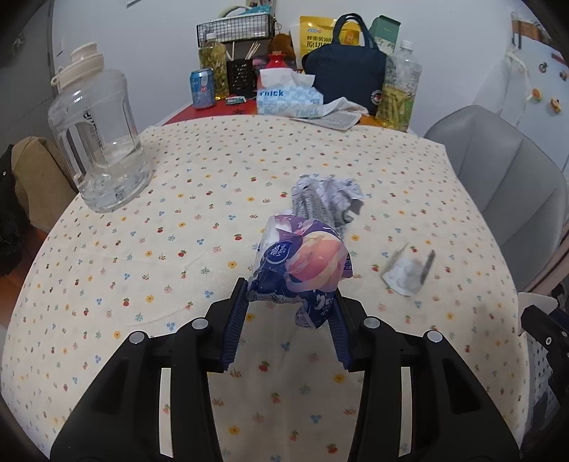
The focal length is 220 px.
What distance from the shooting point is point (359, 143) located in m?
0.355

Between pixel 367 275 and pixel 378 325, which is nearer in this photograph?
pixel 378 325

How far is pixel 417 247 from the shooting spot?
0.199 m

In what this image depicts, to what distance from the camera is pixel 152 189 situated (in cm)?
25.6

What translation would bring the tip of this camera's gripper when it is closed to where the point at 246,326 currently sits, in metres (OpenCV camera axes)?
(-0.027, 0.037, 0.016)

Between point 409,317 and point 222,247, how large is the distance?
176mm

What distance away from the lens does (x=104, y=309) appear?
0.139 metres

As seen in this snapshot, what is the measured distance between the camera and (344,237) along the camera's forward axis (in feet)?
0.677

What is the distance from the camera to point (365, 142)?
1.189 ft

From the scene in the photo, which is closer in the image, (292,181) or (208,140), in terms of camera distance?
(292,181)

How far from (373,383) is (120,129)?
31.8 centimetres

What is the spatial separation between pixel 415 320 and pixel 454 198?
0.233 meters

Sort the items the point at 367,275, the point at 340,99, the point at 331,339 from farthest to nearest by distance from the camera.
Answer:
1. the point at 340,99
2. the point at 367,275
3. the point at 331,339

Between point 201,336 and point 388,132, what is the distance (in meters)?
0.469

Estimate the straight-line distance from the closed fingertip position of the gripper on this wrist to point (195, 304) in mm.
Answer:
78

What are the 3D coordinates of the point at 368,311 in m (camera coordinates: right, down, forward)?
(0.067, 0.066, 0.154)

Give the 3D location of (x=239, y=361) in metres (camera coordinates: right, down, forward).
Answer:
(-0.031, 0.092, 0.128)

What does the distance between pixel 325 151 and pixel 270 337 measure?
27.7cm

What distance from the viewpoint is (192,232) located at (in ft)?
0.677

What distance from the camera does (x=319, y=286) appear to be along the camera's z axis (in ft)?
0.318

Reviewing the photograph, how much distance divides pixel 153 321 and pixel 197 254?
0.242 ft

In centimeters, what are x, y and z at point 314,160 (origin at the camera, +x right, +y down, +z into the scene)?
(4.4, -9.6, 30.2)

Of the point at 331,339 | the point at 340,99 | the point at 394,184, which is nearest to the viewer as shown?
the point at 331,339

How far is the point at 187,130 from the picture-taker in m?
0.395

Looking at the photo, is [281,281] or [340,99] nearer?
[281,281]

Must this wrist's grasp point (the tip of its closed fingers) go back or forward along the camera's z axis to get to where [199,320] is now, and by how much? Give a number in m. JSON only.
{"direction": "back", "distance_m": 0.053}

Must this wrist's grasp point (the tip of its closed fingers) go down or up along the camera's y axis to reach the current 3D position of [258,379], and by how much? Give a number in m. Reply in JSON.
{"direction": "down", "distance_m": 0.066}
